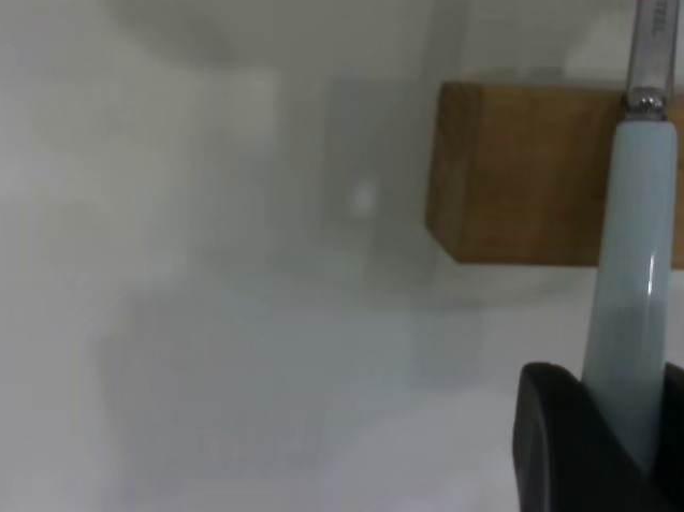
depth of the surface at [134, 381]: 6.4 in.
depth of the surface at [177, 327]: 6.3 in.
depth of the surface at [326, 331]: 6.5 in.
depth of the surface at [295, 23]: 5.7 in.
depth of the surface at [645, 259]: 4.1 in.
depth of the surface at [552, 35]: 5.9 in.
